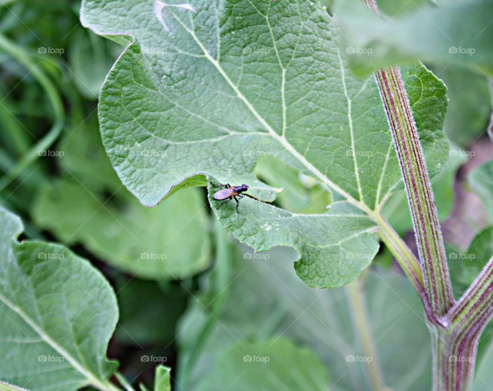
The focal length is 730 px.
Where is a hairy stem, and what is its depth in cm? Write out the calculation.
Location: (418, 191)
Endpoints: (389, 70), (444, 312)
Size in the image = √((444 - 389)² + (312 - 70)²) = 248 px
Real size ≈ 6.0 cm
Distance from the camera = focal length × real size / size in the image = 730 × 6.0 / 248 = 17.7 cm
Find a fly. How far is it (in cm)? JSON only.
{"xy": [229, 193], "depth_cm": 18.5}
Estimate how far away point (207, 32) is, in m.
0.19
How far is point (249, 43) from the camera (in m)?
0.19
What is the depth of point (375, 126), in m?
0.19
